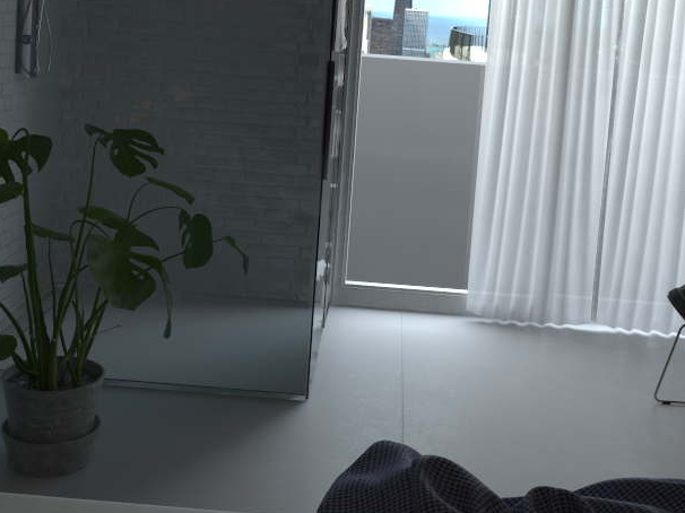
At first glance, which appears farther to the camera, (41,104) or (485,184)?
(485,184)

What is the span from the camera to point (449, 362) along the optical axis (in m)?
4.35

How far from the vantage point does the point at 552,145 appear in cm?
471

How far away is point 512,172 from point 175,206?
1.80 m

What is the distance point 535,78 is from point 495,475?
78.3 inches

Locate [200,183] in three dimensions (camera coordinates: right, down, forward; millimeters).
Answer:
(-521, -268, 3681)

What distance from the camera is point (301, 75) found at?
3561mm

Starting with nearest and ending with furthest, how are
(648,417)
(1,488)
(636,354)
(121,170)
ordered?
(1,488), (121,170), (648,417), (636,354)

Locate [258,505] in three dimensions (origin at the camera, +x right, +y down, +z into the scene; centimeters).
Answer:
(-25, 72, 309)

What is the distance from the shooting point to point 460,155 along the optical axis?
4859mm

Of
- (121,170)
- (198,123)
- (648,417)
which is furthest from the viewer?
(648,417)

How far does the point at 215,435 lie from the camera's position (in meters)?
3.53

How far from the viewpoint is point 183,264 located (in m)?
3.76

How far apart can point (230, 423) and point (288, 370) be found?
32 cm

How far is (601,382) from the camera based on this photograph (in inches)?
167

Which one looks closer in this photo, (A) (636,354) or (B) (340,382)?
(B) (340,382)

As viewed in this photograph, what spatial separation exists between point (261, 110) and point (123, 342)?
3.36ft

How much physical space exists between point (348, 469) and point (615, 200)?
3.02 m

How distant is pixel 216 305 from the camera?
3.79m

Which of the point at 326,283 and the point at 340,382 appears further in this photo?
the point at 326,283

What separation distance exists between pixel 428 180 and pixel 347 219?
44 cm

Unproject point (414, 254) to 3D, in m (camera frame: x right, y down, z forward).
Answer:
(0.36, -0.01, 5.00)

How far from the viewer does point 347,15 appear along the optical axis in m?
4.55
